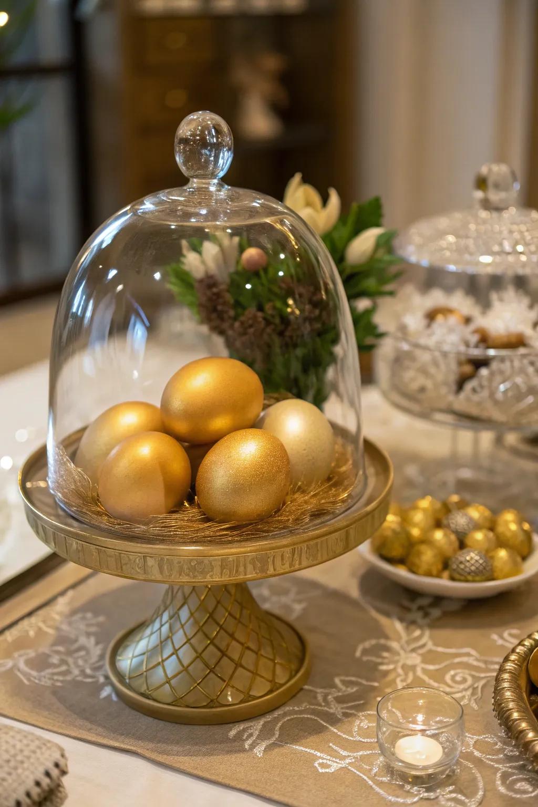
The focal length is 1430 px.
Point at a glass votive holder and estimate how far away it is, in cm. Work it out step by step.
Location: (420, 733)
Opposite edges: (411, 686), (430, 784)
Span in the image = sqrt((430 - 411)^2 + (784 - 686)^2) = 100 px
Actual span: about 6.2 cm
Depth = focal length * actual span / span in the image = 1430 * 6.2 / 100 = 88.7 cm
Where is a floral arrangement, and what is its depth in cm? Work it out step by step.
Location: (288, 291)
Opposite edges: (207, 325), (391, 249)
Span in the image = sqrt((391 - 207)^2 + (325 - 249)^2) = 199 px
Actual span: about 14.7 cm
Depth = focal length * actual span / span in the image = 1430 * 14.7 / 199 = 105.6 cm
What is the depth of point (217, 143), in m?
0.972
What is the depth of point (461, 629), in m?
1.071
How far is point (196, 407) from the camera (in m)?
0.944
